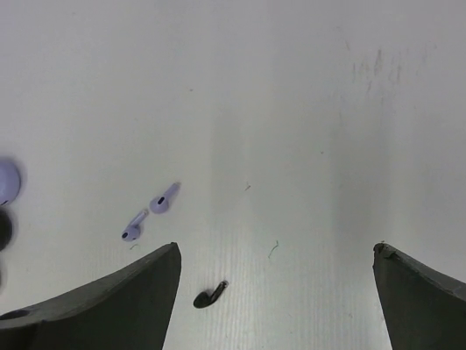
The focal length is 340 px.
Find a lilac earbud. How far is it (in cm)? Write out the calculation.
Pixel: (160, 203)
Endpoints: (151, 211), (176, 191)
Apparent size = √((176 - 151)² + (211 - 191)²) = 32 px
Actual size ≈ 2.8 cm
Distance from the camera = focal length · actual size / apparent size = 340 · 2.8 / 32 = 29.7 cm
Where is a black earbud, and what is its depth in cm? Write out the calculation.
Pixel: (205, 298)
Endpoints: (193, 305), (225, 288)
Apparent size = √((225 - 193)² + (305 - 288)²) = 36 px
Actual size ≈ 3.1 cm
Distance from the camera = focal length · actual size / apparent size = 340 · 3.1 / 36 = 29.3 cm
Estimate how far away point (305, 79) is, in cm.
29.5
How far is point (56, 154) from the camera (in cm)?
34.3
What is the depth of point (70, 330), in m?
0.071
